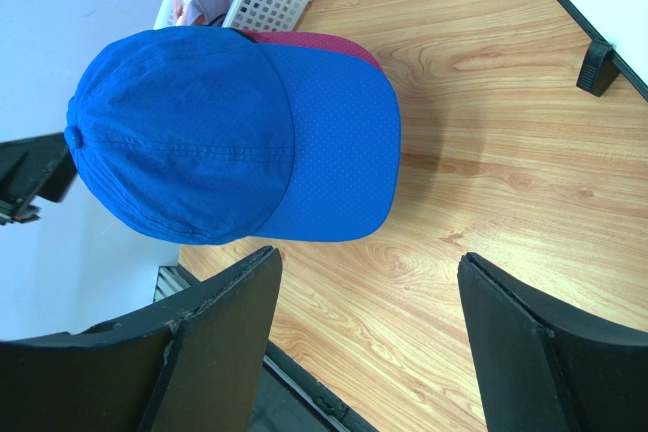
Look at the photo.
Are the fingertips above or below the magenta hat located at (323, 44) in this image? below
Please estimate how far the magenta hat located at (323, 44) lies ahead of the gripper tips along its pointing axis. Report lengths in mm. 237
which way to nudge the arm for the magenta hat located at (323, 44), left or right left
